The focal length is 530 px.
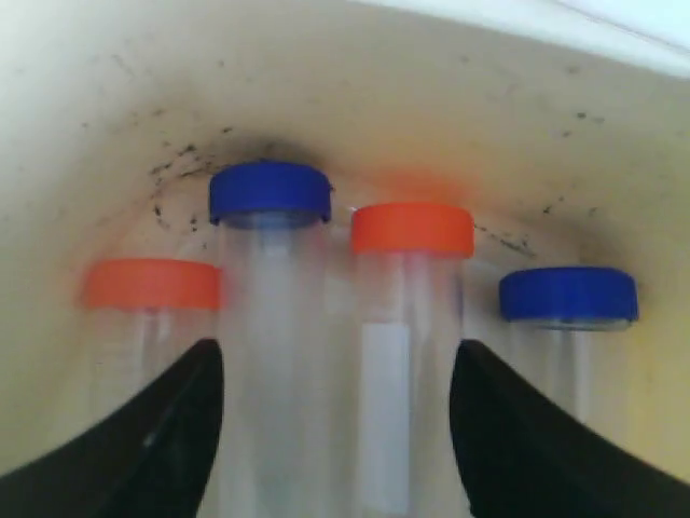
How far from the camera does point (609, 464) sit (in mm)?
74

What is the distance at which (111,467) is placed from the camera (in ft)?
0.224

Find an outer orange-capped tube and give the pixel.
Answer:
[152, 286]

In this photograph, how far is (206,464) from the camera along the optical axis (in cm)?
10.5

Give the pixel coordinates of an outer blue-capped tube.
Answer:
(568, 297)

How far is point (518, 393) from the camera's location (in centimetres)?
9.5

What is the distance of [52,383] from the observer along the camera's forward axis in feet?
0.491

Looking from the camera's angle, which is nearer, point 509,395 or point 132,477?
point 132,477

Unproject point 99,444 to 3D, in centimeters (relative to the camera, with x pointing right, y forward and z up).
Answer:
(-3.4, 7.4, -2.8)

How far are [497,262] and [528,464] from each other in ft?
0.296

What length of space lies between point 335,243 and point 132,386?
0.070 m

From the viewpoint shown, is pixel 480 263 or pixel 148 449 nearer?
pixel 148 449

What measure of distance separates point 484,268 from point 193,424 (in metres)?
0.104

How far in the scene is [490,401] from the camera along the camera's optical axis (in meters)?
0.098

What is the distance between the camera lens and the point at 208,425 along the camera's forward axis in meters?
0.104

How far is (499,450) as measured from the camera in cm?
9.4

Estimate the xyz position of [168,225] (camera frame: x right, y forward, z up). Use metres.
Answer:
(-0.054, 0.165, 0.005)

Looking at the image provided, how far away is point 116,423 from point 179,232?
9.2 centimetres

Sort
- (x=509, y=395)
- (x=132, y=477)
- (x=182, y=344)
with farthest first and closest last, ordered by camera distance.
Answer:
(x=182, y=344) → (x=509, y=395) → (x=132, y=477)
